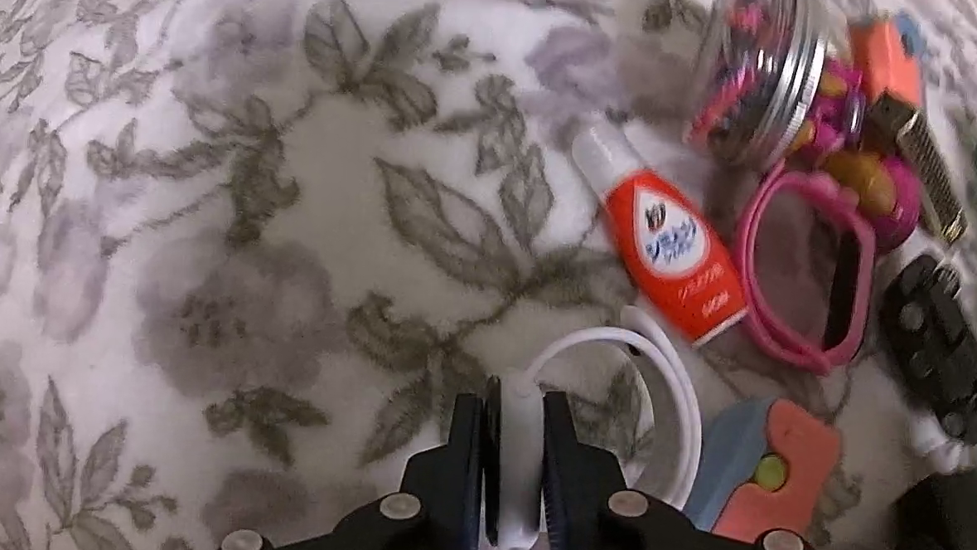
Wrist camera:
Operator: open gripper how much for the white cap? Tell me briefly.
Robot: Around 19mm, I'd say.
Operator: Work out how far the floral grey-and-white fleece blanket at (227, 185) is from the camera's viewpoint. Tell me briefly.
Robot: Somewhere near 162mm.
